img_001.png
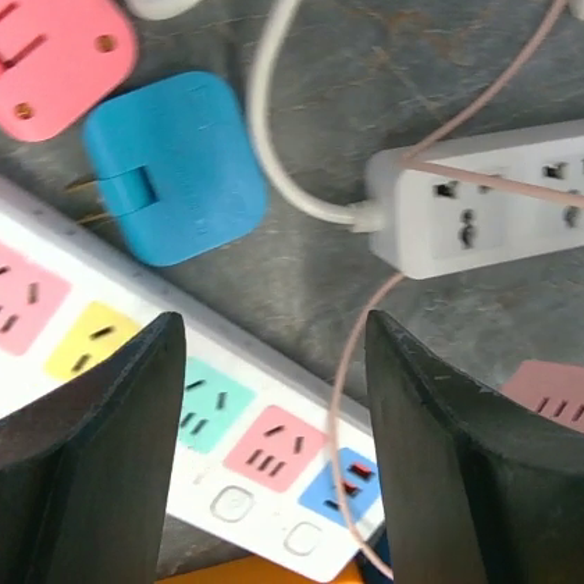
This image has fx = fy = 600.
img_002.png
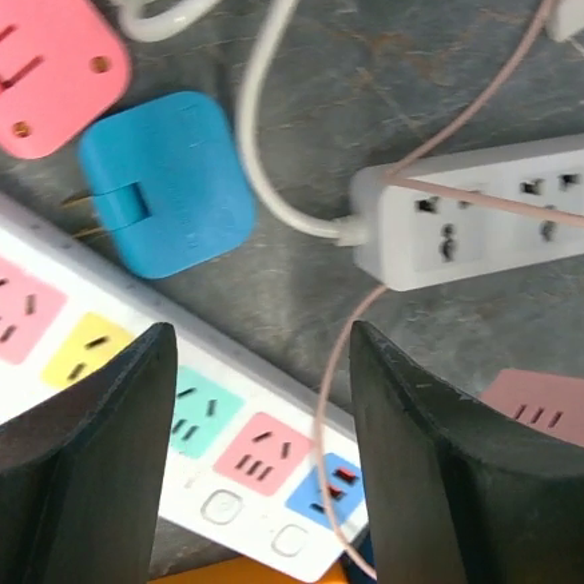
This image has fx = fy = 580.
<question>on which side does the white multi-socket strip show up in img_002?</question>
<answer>Right.</answer>
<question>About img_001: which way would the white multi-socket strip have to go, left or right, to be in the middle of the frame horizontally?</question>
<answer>Left.</answer>
